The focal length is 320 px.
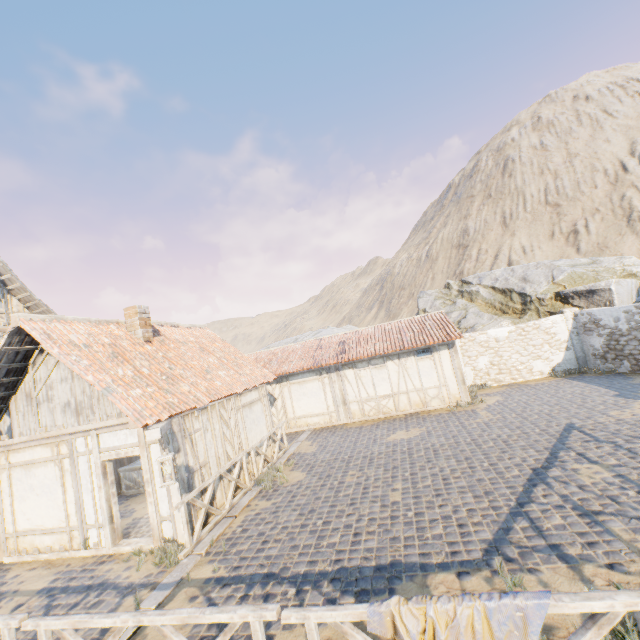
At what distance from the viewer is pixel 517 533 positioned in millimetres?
5441

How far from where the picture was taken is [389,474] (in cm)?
886

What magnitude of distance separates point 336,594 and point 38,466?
27.6 feet

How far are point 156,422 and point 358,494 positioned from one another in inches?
203

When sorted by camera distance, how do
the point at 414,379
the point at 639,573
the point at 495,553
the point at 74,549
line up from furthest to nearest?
the point at 414,379, the point at 74,549, the point at 495,553, the point at 639,573

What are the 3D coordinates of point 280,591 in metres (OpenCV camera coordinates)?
(-0.65, 4.46, 5.26)

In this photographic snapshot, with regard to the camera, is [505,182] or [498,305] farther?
[505,182]

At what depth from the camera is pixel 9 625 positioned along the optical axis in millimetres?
4039

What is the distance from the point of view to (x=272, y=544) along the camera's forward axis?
6664 mm

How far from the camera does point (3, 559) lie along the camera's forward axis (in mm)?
8453

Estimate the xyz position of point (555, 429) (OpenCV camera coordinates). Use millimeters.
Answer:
(7020, 3264, 9539)

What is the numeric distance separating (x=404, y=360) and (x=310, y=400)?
509 cm

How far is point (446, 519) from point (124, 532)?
27.6 ft

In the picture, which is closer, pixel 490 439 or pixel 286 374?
pixel 490 439

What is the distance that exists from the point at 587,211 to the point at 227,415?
49.7 meters

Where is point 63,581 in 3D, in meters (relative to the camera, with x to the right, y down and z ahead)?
(-5.57, 5.68, 6.95)

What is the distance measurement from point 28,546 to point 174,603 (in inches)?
234

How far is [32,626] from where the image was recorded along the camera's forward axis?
156 inches

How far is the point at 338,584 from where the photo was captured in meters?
5.14

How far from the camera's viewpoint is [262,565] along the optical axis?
19.8 ft

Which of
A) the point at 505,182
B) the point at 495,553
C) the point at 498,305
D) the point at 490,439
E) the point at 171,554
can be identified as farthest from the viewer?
the point at 505,182

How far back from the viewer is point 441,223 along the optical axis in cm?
6831

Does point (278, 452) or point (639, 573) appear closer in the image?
point (639, 573)
